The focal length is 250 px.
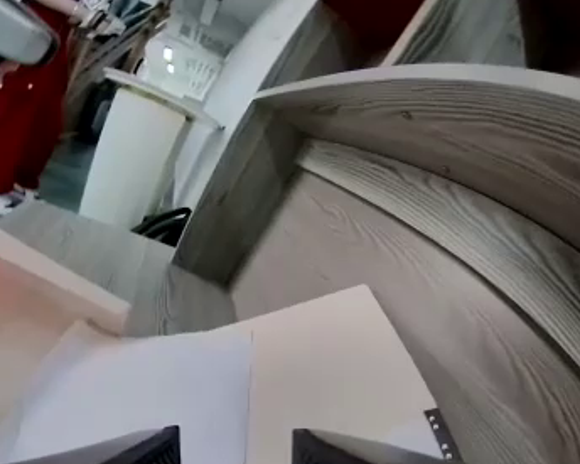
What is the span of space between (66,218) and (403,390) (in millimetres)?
568

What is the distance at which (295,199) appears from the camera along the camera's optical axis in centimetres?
44.7

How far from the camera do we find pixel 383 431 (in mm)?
118

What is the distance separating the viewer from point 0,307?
159 millimetres

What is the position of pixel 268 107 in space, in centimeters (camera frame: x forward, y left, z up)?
(42.4, 2.9, 20.8)

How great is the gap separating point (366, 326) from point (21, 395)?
0.317 m

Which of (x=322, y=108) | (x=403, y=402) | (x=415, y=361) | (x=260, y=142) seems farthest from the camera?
(x=260, y=142)

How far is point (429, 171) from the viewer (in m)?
0.246

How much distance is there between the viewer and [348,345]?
0.190 metres

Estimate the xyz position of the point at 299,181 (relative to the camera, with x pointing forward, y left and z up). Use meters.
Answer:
(0.463, -0.017, 0.089)

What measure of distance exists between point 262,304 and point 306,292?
10.0cm

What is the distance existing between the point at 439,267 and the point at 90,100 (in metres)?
3.704

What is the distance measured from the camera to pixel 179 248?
0.473 meters

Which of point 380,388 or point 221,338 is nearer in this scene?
point 380,388

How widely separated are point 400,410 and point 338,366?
0.189 ft

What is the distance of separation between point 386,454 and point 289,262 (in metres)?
0.333

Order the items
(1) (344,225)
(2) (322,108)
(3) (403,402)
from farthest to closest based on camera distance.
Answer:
(1) (344,225) > (2) (322,108) > (3) (403,402)

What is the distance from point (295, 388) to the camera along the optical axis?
167 mm

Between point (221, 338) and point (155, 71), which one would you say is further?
point (155, 71)

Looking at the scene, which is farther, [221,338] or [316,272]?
[316,272]

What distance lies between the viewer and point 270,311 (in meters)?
0.369

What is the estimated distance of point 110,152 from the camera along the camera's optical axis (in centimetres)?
88.2

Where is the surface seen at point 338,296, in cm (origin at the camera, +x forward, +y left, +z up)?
(25.1, -4.9, -6.2)
